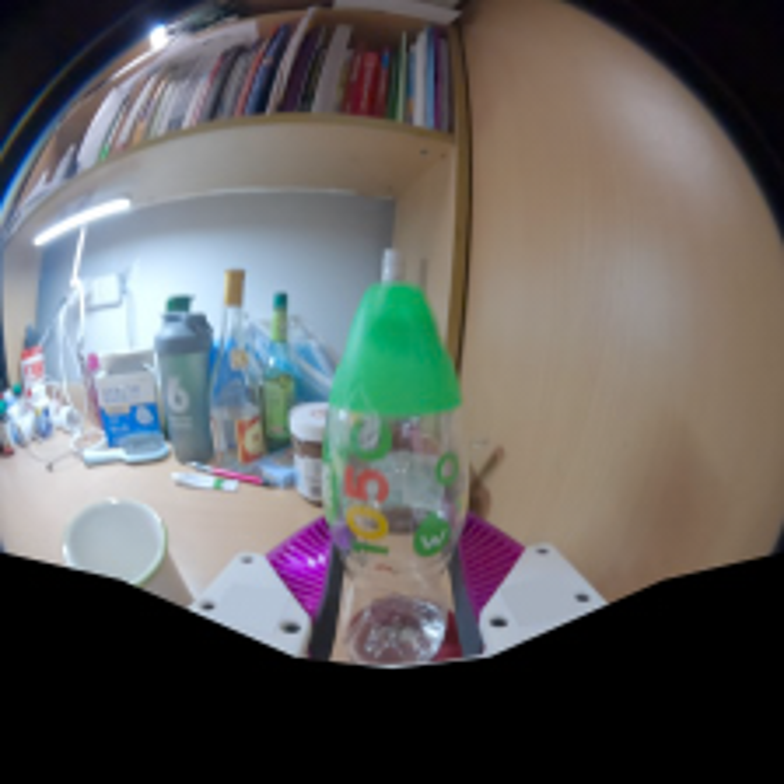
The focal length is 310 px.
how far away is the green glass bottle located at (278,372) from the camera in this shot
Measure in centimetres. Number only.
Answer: 42.5
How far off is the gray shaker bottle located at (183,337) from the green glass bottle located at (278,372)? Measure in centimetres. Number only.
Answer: 15.1
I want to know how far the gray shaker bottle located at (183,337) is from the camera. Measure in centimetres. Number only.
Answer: 32.4
